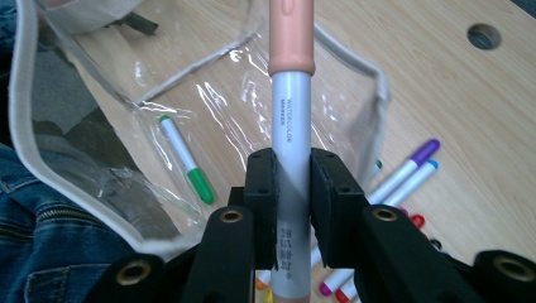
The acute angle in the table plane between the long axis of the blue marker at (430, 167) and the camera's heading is 54°.
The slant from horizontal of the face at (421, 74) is 0°.
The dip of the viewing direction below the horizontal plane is 72°.
